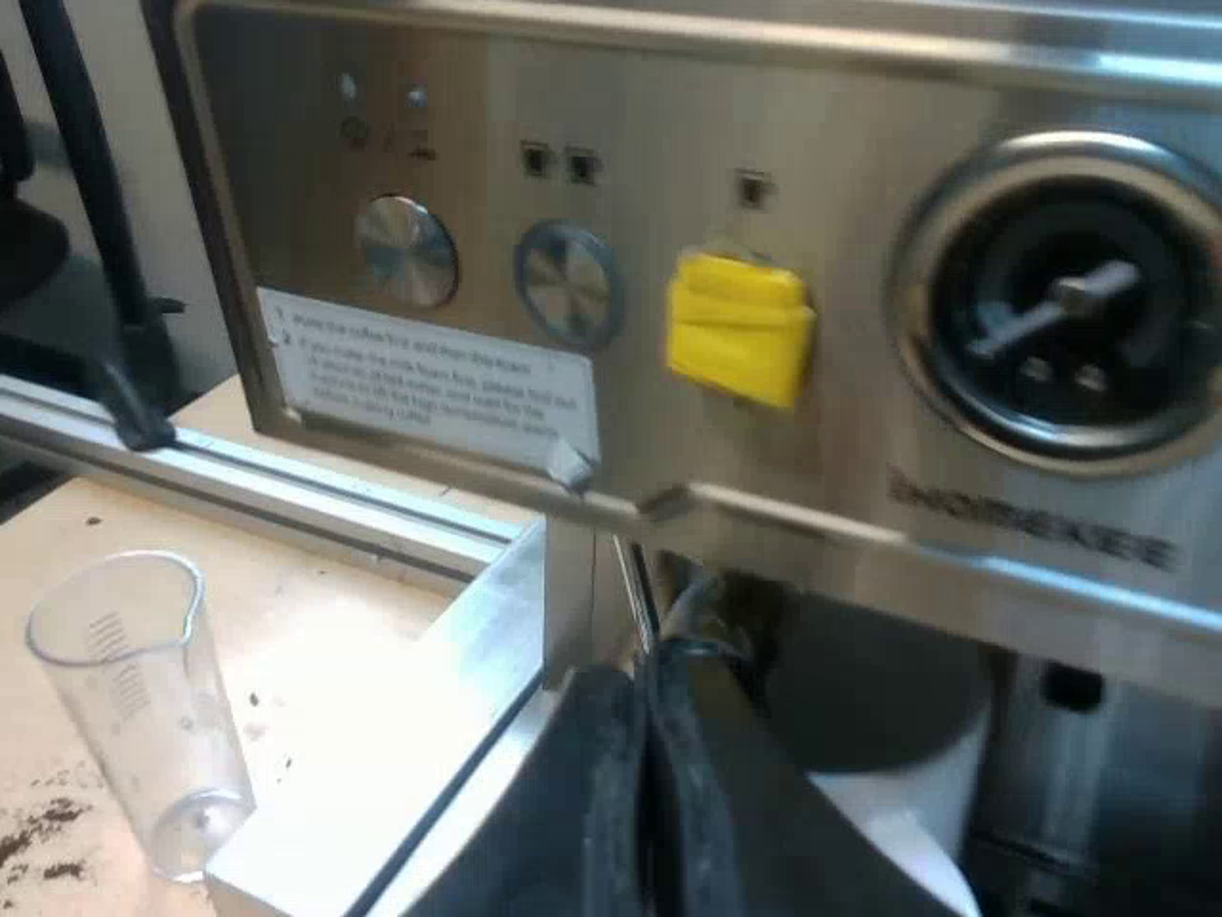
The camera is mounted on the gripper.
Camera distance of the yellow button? approximately 17.4 centimeters
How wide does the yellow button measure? approximately 2.2 centimeters
